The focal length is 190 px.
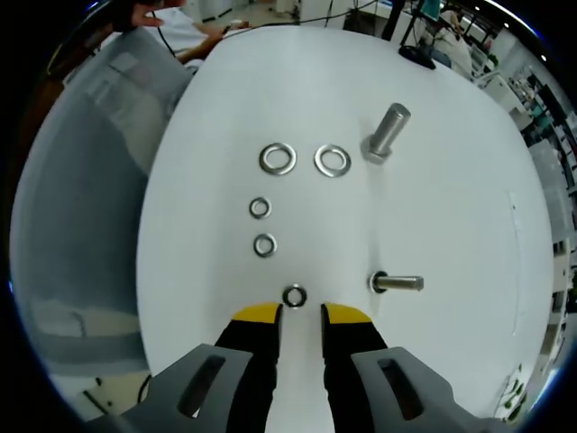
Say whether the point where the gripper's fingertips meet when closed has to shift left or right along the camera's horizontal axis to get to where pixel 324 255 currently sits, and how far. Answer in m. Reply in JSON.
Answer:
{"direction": "right", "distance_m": 0.019}

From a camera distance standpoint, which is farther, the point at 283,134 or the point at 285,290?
the point at 283,134

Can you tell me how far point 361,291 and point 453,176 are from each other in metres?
0.192

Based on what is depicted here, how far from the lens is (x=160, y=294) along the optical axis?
136 millimetres

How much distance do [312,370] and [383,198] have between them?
16.8cm

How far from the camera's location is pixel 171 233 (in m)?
0.151

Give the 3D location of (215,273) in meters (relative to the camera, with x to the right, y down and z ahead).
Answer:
(-0.067, 0.044, 0.144)

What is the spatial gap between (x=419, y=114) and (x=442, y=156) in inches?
2.94

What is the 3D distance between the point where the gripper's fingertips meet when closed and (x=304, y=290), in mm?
20

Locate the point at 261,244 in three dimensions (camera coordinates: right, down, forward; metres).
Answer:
(-0.028, 0.019, 0.152)

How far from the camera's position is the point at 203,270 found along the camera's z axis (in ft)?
0.473

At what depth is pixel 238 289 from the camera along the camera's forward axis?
0.142 m

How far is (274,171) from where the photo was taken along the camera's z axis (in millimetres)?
167

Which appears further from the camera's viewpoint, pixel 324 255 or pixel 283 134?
pixel 283 134

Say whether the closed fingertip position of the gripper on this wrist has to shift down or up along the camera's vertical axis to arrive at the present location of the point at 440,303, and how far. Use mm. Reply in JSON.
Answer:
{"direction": "down", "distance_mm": 24}

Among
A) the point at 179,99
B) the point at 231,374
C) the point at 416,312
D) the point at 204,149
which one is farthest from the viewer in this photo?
the point at 179,99

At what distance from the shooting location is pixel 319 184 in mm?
166

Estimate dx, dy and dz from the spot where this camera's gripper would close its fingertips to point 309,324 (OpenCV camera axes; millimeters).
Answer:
(7, 21, 11)

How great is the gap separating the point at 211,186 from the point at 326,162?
0.110m

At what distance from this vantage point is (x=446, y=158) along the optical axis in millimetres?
186

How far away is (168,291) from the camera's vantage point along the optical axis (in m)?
0.137

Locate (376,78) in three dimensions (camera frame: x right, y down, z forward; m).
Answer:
(0.127, -0.222, 0.220)

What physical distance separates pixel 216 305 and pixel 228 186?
10.4cm

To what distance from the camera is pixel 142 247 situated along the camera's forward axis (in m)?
0.146

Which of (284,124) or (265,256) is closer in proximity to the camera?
(265,256)

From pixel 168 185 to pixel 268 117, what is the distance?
129 millimetres

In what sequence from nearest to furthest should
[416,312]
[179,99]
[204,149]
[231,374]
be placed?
[231,374] < [416,312] < [204,149] < [179,99]
